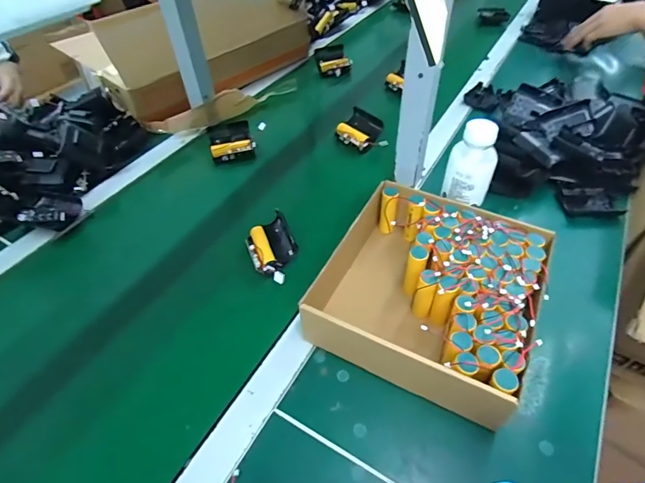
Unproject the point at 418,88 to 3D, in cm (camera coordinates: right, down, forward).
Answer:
(12.9, -20.7, 53.7)

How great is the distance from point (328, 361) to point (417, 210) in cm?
22.9

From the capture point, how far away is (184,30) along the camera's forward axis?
69.0 cm

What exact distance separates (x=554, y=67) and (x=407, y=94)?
2.188 feet

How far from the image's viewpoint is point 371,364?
44.3 cm

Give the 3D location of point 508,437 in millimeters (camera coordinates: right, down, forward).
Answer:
(191, 202, 410)

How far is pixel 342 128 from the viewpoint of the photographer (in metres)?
0.753

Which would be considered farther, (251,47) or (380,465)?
(251,47)

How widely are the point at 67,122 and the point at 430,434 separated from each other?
71.9cm

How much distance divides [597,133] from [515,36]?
57.3 cm

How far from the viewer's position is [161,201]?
0.838m

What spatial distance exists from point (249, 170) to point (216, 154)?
0.220 feet

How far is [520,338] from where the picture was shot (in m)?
0.388

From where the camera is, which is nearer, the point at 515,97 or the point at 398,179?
the point at 398,179

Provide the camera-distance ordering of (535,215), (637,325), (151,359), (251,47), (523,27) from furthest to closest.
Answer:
(523,27) → (251,47) → (151,359) → (535,215) → (637,325)

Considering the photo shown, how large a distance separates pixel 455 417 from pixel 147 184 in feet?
2.255

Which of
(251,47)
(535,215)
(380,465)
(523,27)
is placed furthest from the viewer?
(523,27)

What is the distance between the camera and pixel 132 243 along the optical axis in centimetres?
80.2

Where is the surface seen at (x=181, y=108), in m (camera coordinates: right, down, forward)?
(-0.326, -0.309, 0.923)

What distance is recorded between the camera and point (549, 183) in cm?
64.5

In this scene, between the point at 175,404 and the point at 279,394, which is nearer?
the point at 279,394

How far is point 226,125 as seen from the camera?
756 mm

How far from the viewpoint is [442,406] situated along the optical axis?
42.0 cm
